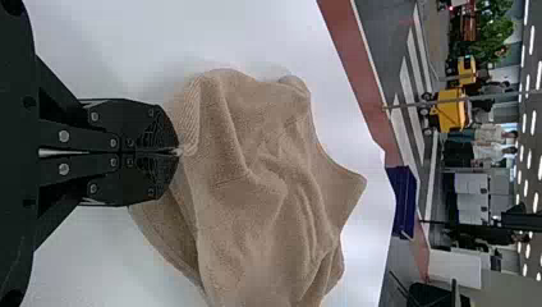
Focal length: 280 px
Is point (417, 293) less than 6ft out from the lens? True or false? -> False.
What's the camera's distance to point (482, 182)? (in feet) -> 24.4
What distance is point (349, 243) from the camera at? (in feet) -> 1.9
